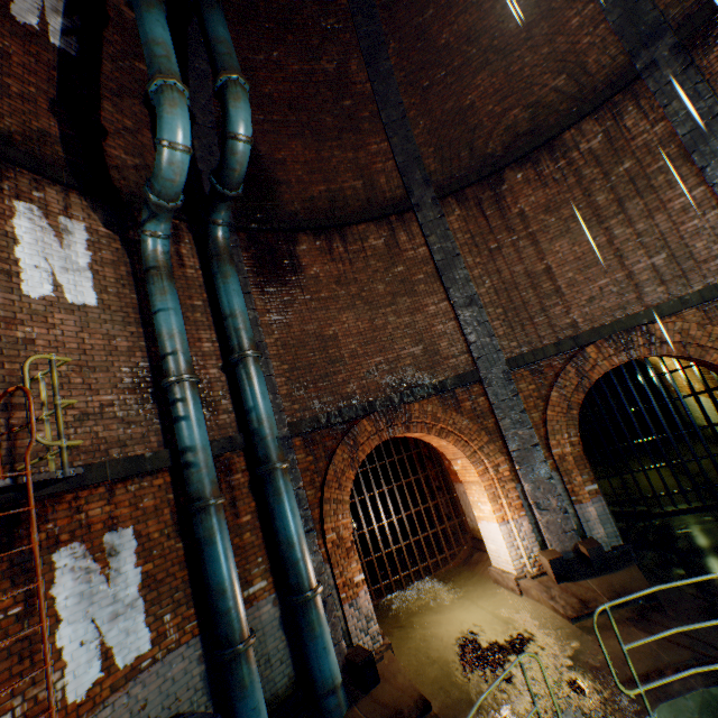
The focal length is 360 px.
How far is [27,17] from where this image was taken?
6129 mm

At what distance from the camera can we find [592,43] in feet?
27.1

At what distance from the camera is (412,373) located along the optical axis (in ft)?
29.0

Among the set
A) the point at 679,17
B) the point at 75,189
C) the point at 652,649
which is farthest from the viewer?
the point at 679,17

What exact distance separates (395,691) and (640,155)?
1151 cm

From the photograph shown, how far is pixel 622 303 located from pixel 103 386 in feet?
33.7

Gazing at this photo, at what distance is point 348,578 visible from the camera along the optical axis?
6.88 meters

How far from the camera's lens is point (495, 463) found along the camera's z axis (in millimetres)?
8273

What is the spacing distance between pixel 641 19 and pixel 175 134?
9646 mm

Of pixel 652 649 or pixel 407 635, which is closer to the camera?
pixel 652 649

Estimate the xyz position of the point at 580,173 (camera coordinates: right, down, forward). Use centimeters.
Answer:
(528, -442, 855)

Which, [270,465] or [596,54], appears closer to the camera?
[270,465]

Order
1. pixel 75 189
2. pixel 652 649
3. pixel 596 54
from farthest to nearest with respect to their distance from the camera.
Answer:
pixel 596 54 > pixel 75 189 > pixel 652 649

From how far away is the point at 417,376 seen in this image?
8.84 metres

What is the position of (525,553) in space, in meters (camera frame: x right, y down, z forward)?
(3.65, 4.27, 7.87)

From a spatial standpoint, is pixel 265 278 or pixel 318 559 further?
pixel 265 278

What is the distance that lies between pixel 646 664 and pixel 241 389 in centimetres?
746

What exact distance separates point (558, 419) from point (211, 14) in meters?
10.7

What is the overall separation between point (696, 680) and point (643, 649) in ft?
2.55

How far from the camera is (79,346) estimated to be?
535 centimetres

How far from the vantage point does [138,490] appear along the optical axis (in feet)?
17.3

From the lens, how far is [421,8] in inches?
368

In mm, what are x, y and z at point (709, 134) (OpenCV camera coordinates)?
(6767, -4342, 6930)
